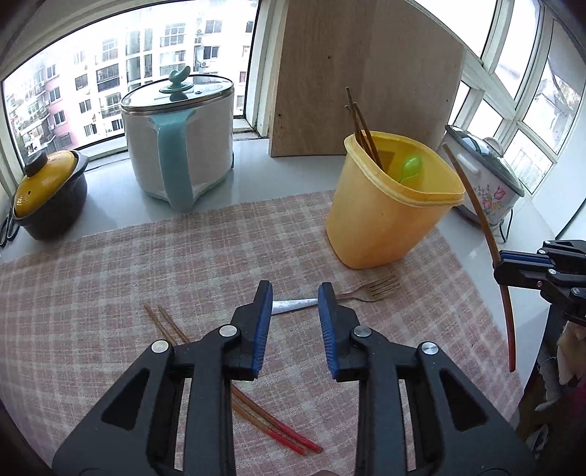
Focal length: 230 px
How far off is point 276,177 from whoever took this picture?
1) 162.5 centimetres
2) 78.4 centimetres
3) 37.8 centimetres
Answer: 3
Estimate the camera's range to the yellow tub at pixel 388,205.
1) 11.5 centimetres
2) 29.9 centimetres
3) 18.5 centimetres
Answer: 3
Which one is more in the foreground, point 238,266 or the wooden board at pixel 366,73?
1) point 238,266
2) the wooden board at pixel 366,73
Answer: 1
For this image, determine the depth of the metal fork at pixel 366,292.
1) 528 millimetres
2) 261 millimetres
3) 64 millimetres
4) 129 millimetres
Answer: 2
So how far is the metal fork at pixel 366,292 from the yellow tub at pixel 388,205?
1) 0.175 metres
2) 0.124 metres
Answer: 2
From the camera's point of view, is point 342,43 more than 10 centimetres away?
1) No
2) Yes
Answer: 2
